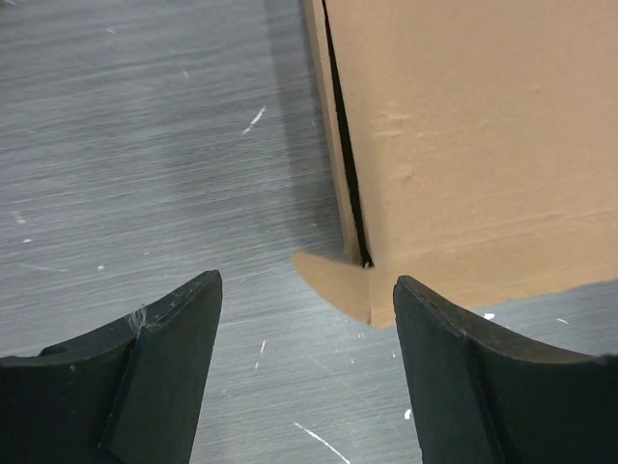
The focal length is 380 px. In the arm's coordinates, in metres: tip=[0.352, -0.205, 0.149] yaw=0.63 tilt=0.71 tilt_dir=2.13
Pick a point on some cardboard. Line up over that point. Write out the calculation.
Cardboard: pixel (470, 121)
Spot straight below the gripper: (295, 224)
Error right in the image ~ 0.098 m
Error up in the image ~ 0.070 m
Image right, in the arm's axes = (cos(yaw), sin(yaw)) = (cos(0.63), sin(0.63)) = (0.808, 0.589)
Image up, in the arm's axes = (-sin(yaw), cos(yaw)) = (-0.589, 0.808)
Move = error right * image right + error up * image up = 0.098 * (0.808, 0.589) + 0.070 * (-0.589, 0.808) = (0.038, 0.114) m
New position = tip + move = (0.352, -0.205) + (0.038, 0.114) = (0.390, -0.091) m
Length of the move = sqrt(0.038**2 + 0.114**2) = 0.120 m
Lined up before moving (within 0.02 m)? 0.120 >= 0.02, so no
